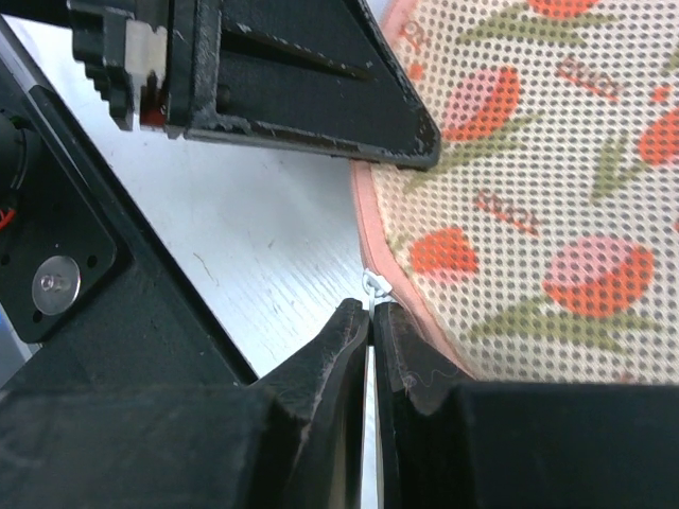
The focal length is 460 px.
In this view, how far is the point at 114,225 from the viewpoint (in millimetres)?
246

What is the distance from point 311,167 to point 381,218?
8.8 cm

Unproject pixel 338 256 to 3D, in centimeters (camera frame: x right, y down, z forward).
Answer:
(0.0, 0.1, 20.3)

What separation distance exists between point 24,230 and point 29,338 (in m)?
0.058

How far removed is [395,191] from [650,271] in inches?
2.98

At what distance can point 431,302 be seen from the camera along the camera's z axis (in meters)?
0.127

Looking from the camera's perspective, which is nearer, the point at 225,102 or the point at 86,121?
the point at 225,102

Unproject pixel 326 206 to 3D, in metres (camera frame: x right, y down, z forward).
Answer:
(-0.005, -0.022, 0.210)

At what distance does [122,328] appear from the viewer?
232 millimetres

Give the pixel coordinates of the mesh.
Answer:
(623,159)

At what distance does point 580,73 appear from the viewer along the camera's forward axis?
14.2cm

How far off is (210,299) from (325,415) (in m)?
0.165

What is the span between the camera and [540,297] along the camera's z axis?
123 mm

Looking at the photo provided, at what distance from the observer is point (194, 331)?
219 mm

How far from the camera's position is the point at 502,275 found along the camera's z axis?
0.128 metres

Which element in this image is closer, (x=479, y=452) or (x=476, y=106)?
(x=479, y=452)

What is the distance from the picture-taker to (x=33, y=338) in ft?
0.799

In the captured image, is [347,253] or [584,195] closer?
[584,195]
